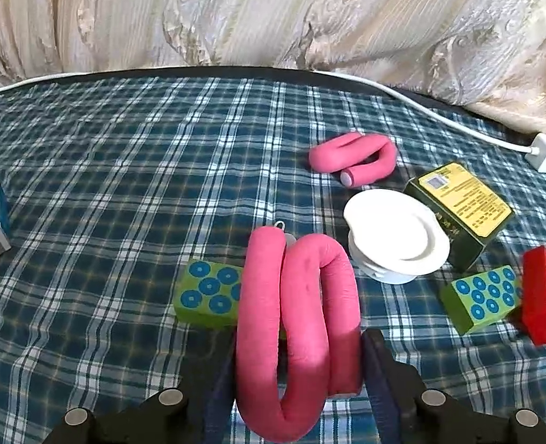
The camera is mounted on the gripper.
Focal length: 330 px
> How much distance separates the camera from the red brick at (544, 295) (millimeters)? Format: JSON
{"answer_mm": 140}
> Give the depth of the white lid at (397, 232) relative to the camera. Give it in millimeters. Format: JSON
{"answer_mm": 179}
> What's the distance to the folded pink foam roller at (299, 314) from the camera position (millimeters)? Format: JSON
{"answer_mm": 103}
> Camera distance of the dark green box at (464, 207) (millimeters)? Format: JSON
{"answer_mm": 184}
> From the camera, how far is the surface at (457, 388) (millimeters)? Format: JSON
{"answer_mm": 128}
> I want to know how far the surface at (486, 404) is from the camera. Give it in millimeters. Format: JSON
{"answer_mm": 118}
